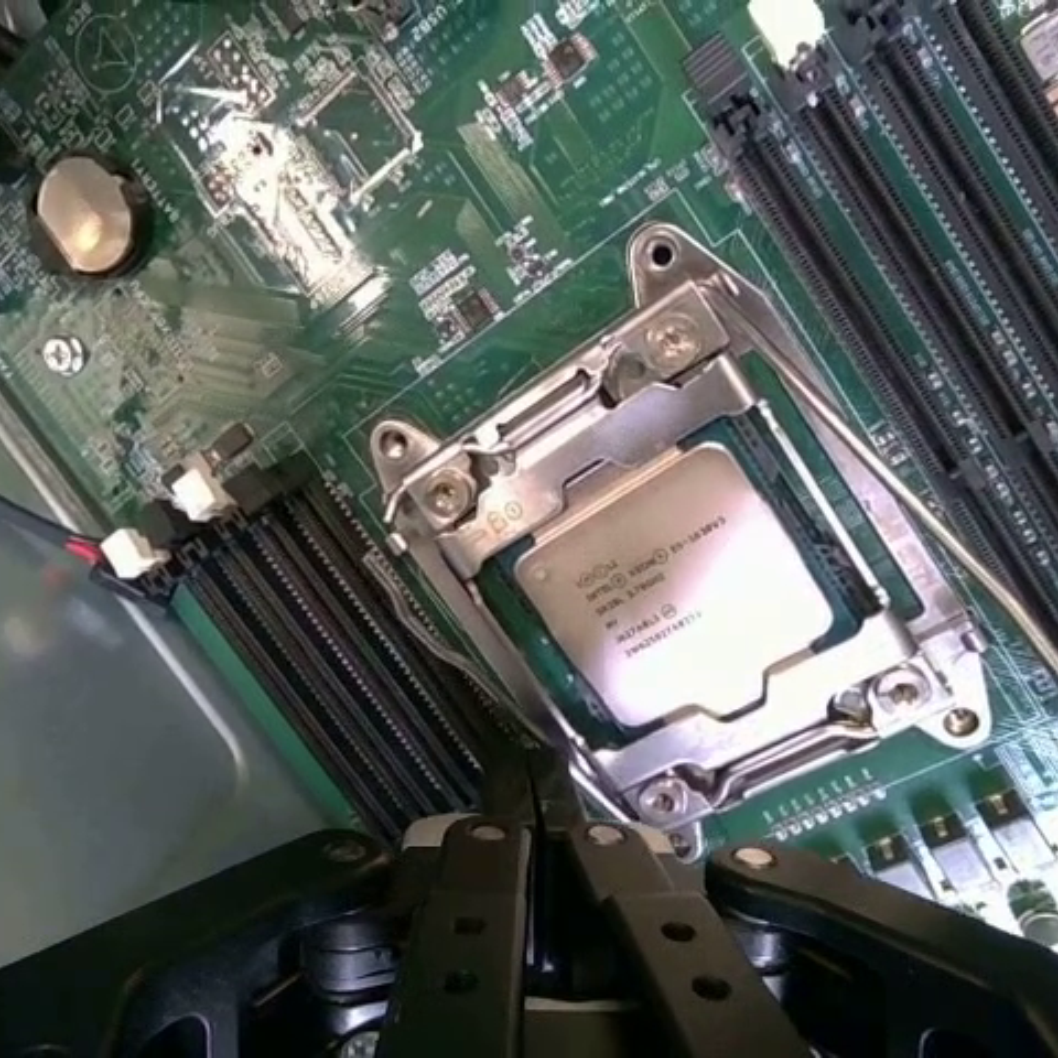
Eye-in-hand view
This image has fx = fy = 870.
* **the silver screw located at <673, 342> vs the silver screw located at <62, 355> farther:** the silver screw located at <62, 355>
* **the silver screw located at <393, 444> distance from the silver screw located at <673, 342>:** 5.4 cm
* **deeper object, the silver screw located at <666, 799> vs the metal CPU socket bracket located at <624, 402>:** the silver screw
